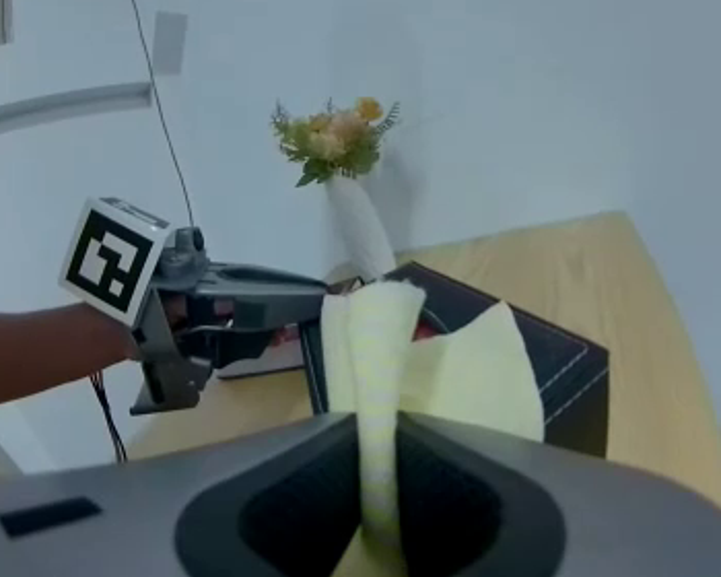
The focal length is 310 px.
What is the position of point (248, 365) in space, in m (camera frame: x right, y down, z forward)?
(-0.156, 0.109, 0.422)

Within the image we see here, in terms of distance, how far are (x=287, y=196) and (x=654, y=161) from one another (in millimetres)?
768

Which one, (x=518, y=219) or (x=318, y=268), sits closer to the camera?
(x=518, y=219)

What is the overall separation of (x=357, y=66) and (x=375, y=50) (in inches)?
2.04

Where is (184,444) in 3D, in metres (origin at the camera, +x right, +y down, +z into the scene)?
(-0.212, 0.190, 0.335)

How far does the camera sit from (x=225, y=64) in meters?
0.70

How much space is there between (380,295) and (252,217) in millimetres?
862

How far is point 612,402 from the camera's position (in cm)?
17.3

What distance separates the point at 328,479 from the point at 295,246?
0.78 m

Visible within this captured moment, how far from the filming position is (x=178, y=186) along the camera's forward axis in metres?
0.86

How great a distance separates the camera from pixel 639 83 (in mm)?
295

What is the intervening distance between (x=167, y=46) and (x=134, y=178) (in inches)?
16.75

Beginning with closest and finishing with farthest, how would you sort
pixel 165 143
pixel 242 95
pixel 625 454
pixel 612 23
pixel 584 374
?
pixel 584 374
pixel 625 454
pixel 612 23
pixel 242 95
pixel 165 143

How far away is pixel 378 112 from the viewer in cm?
42.5

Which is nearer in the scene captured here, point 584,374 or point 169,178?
point 584,374

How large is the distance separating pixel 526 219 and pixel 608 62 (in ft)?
0.94

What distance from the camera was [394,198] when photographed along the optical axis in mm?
617

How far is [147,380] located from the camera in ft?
0.71

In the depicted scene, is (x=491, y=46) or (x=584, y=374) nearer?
(x=584, y=374)

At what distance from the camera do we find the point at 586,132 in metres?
0.38

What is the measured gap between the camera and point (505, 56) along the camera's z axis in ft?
1.26

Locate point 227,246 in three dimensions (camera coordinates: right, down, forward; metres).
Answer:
(-0.456, -0.139, 1.018)

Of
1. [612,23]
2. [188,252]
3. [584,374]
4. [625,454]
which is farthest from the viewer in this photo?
[612,23]
